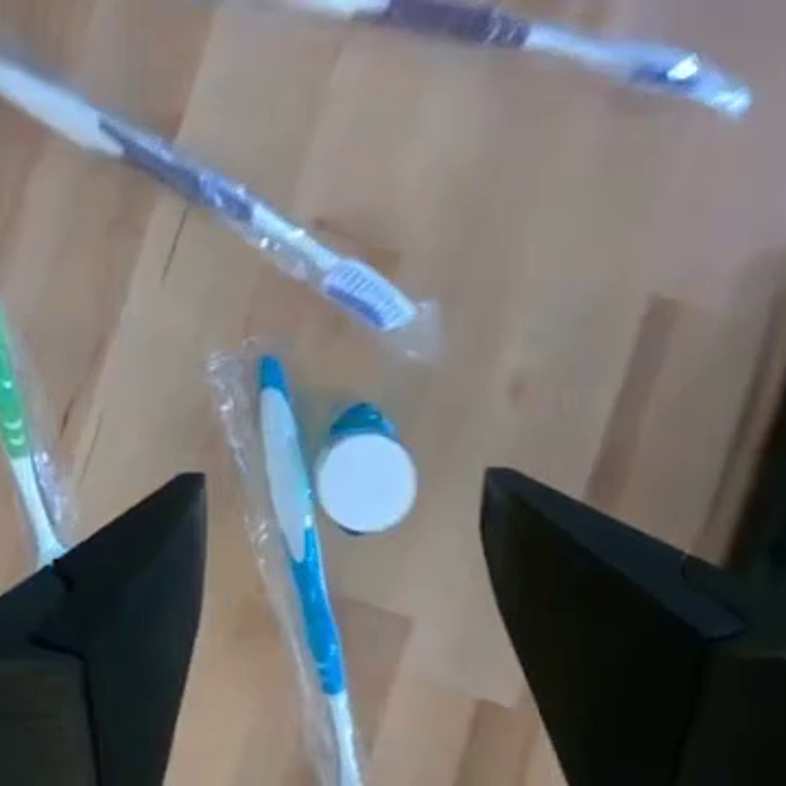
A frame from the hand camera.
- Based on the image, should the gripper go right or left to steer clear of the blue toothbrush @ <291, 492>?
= right
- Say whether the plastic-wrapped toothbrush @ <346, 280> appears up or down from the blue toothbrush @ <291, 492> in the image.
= up
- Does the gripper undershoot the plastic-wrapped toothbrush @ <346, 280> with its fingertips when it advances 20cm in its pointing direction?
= no
